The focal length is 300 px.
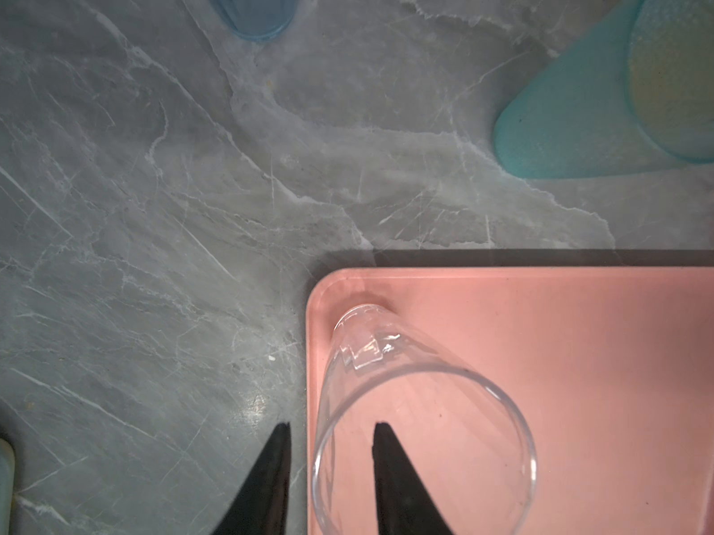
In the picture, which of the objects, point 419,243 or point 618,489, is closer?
point 419,243

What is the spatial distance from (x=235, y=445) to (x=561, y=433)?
0.284 metres

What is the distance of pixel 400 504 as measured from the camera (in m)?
0.062

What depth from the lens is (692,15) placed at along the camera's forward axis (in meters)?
0.127

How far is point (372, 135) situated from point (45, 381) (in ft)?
1.045

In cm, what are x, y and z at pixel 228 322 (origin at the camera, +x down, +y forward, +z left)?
(4.2, 23.5, 10.5)

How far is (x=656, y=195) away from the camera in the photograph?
0.263 m

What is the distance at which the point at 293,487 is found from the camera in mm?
257

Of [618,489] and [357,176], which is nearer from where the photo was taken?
[357,176]

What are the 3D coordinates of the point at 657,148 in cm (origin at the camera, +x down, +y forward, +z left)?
(-4.7, 13.6, -12.6)

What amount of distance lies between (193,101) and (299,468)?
0.951 ft

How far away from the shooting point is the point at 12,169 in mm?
205

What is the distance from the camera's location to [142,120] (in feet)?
0.696

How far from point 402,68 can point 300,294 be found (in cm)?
18.0

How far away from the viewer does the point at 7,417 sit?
0.223m

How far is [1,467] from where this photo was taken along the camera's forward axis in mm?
209

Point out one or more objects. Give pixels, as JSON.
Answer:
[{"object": "clear glass", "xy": [410, 393]}]
